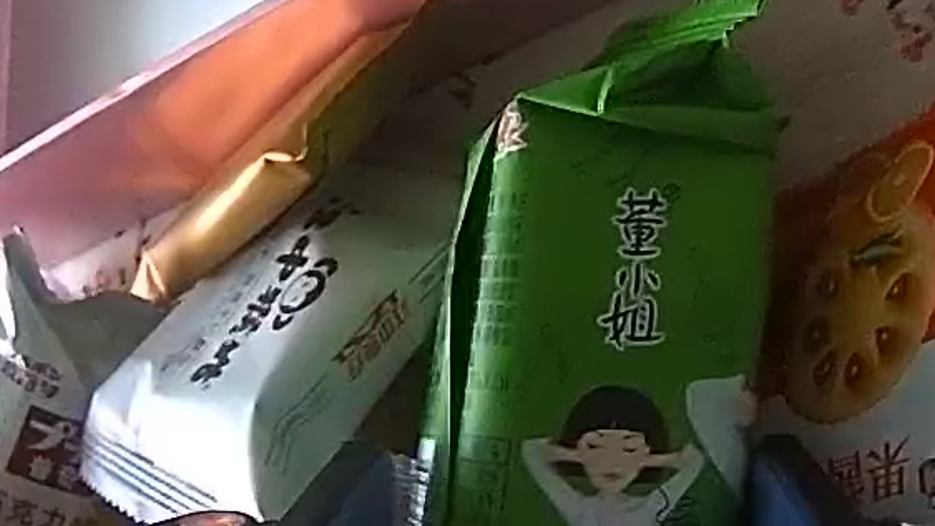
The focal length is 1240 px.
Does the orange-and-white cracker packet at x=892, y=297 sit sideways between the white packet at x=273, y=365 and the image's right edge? Yes
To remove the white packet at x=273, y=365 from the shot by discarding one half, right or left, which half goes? Left
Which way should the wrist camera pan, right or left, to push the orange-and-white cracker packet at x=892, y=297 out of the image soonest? Left
